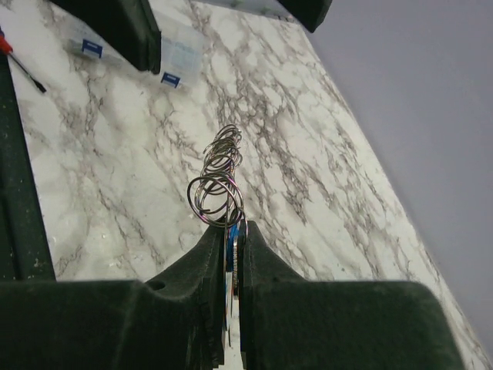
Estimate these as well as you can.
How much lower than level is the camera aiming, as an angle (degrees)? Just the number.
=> 50
